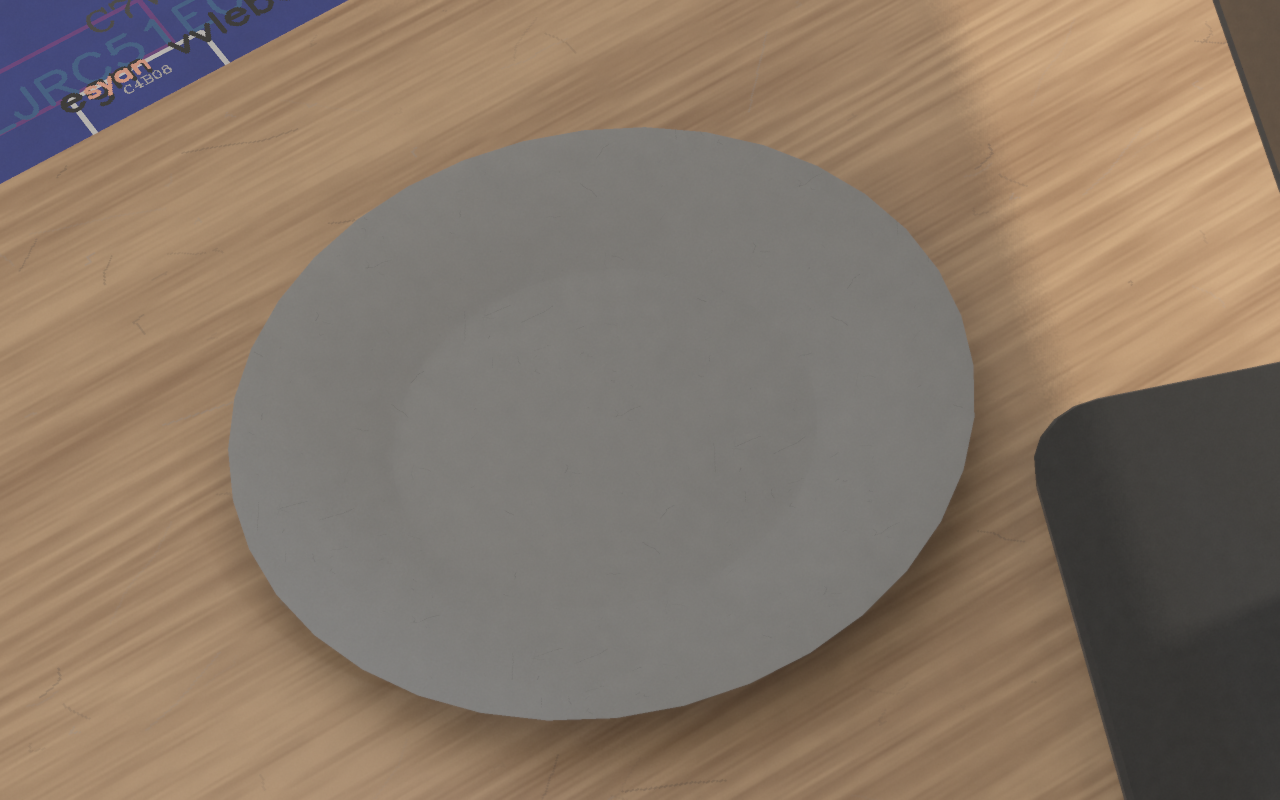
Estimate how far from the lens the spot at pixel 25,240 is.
144 cm
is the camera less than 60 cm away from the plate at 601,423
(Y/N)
N
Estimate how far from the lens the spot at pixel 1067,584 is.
129 cm
